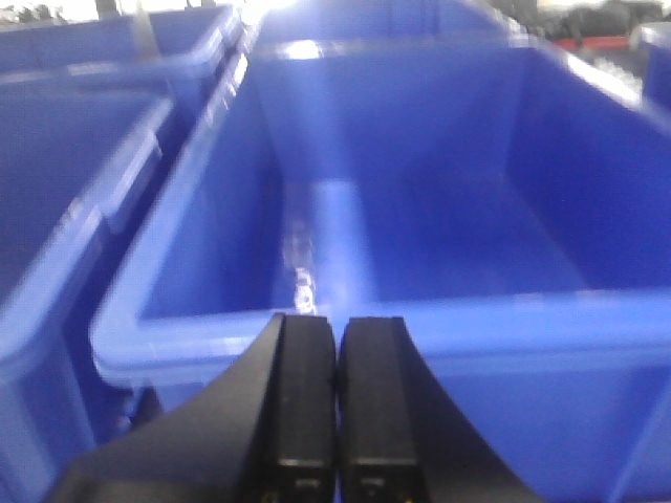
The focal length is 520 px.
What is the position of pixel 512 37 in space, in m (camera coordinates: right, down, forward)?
(0.213, -0.216, 0.587)

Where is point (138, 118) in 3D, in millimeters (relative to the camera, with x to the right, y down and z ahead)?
(-179, -107, 506)

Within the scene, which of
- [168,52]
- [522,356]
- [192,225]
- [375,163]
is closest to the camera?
[522,356]

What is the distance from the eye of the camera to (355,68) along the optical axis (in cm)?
59.5

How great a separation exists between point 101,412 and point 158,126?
238mm

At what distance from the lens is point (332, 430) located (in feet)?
0.28

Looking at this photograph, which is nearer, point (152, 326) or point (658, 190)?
point (152, 326)

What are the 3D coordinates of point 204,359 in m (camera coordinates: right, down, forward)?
(-0.047, 0.052, 0.205)

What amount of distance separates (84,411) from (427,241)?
1.221ft

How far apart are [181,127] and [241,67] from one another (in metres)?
0.11

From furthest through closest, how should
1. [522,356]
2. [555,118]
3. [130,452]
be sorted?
[555,118], [522,356], [130,452]

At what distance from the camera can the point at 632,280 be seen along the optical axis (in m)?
0.41

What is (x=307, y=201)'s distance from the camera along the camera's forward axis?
2.073 ft

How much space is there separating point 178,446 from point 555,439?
237mm

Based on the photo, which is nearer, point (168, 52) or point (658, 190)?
point (658, 190)

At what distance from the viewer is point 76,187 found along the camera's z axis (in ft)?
1.76

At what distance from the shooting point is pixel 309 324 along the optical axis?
12.2cm

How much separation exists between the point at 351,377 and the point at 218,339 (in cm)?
12.7

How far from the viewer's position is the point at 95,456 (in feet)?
0.21

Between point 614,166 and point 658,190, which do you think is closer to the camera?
point 658,190

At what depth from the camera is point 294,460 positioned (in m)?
0.08

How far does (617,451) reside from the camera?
0.26 meters

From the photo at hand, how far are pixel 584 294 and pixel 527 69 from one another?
0.27 m
